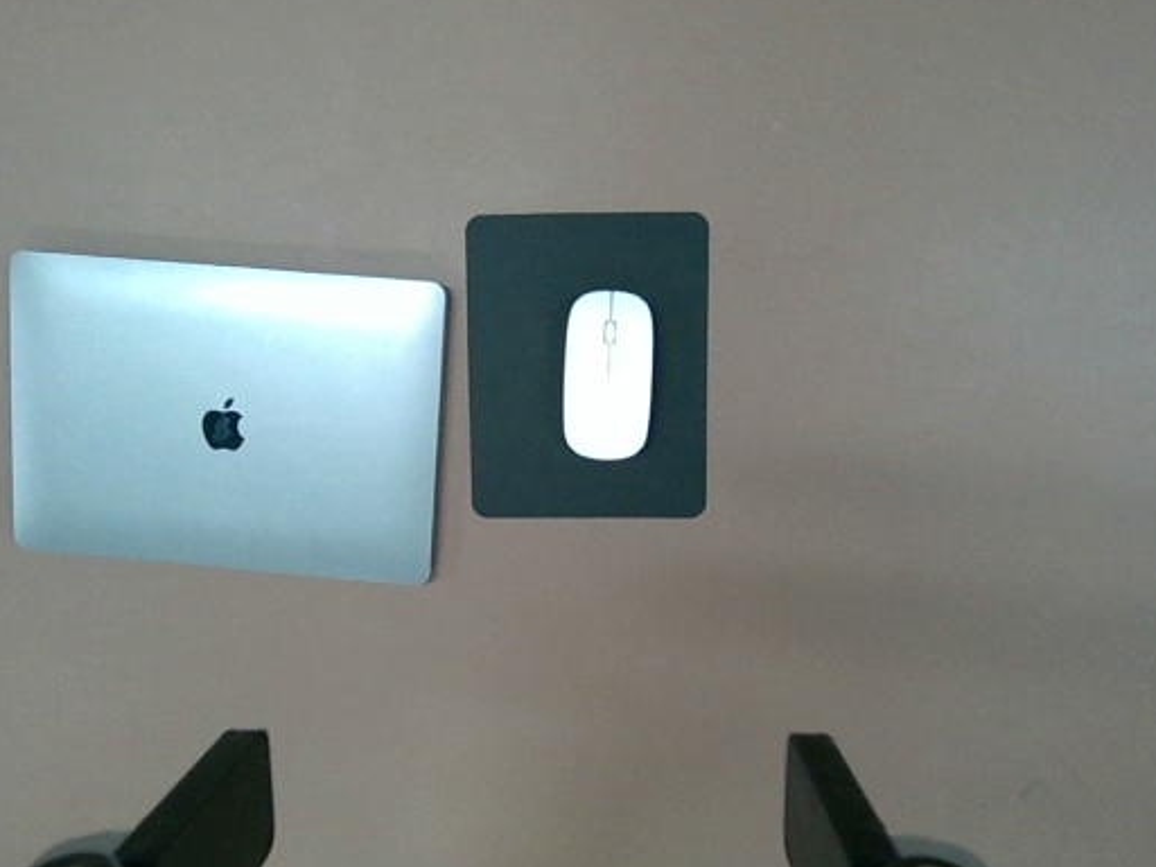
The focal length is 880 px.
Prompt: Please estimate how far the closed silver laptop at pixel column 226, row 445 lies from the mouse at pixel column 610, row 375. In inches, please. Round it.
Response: Close to 11 in.

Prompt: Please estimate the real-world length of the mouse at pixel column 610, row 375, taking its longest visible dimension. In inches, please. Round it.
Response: I'd guess 4 in.

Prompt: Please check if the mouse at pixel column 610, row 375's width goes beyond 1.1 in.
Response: yes

